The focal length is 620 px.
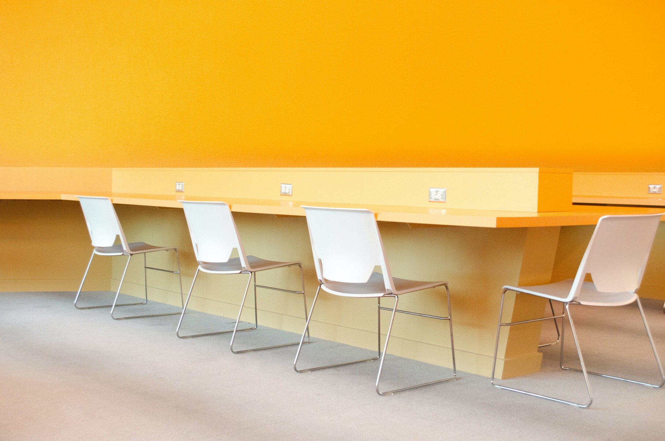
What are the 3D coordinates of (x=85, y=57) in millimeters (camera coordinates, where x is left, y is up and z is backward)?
(2134, 1407, -5395)

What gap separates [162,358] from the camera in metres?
2.79

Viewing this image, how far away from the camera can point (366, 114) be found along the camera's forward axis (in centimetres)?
568

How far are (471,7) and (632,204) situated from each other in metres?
2.38

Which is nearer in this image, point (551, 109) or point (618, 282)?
point (618, 282)

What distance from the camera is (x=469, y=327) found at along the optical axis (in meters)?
2.66

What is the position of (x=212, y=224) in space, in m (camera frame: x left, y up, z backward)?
(0.56, -0.02, -2.91)

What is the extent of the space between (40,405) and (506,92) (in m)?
4.86

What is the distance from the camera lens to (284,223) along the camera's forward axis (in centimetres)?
349

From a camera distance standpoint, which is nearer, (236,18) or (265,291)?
(265,291)

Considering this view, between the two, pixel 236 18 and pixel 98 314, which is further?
pixel 236 18

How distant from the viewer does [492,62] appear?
579 centimetres

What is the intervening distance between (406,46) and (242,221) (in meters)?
2.81

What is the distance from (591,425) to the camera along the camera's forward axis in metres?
2.06

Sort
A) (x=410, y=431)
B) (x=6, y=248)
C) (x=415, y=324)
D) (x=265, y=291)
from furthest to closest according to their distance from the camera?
(x=6, y=248), (x=265, y=291), (x=415, y=324), (x=410, y=431)

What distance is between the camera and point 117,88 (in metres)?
5.47

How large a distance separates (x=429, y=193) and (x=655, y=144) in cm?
402

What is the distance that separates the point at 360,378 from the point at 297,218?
3.79 feet

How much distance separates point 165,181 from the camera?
14.3 ft

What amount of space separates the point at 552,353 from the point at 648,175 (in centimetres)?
254

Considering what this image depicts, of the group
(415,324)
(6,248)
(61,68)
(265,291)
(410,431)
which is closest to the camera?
(410,431)

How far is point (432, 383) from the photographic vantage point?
248 centimetres

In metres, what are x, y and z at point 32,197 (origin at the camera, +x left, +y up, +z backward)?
(1.87, 0.14, -3.88)
